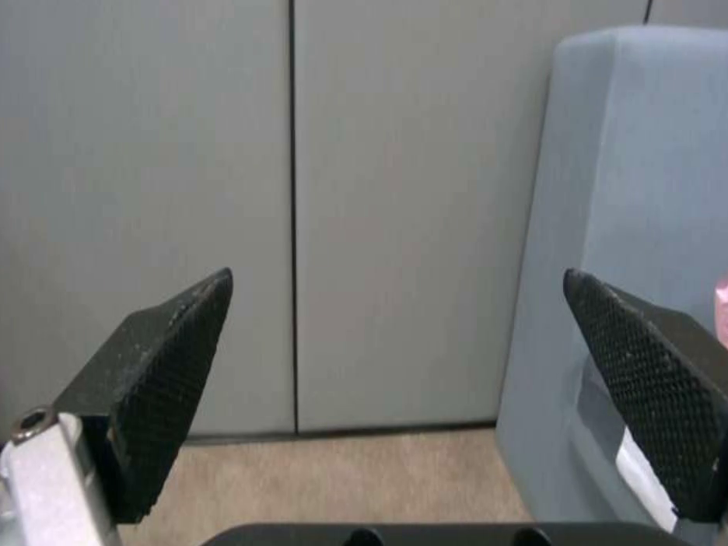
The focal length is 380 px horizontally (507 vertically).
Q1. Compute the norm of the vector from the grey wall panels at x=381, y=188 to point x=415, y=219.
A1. ~7.5 cm

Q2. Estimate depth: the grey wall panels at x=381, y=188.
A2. ~63.5 cm

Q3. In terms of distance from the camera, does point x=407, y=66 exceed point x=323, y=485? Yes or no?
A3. no

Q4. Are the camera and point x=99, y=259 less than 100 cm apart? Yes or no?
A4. yes

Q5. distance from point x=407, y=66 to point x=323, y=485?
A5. ~55.8 cm

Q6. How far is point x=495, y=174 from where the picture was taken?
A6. ~65.0 cm

